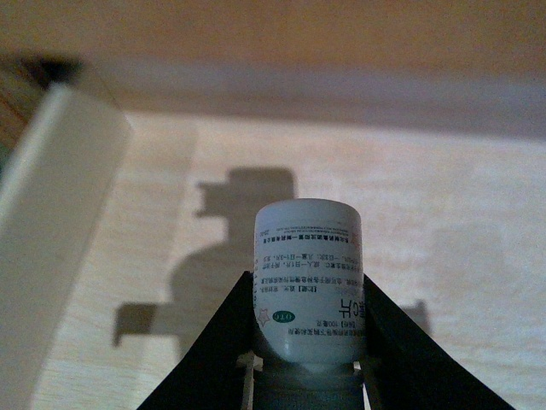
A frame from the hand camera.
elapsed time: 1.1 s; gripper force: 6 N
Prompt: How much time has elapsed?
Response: The elapsed time is 1.1 s.

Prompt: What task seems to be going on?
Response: The gripper seems to be picking up or putting down a small white bottle.

Prompt: Tell me how far into the scene the surface at (317, 162) sits, measured from the camera.
Response: 22.5 cm

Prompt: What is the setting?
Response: Pale wood-grain surface, apparently inside a drawer

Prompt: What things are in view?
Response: A white bottle with printed text, black gripper fingers, and a pale wood-look surface with raised edges are in view.

Prompt: distance between the medicine bottle at (309, 255) and the surface at (277, 212)?
Response: 1.5 cm

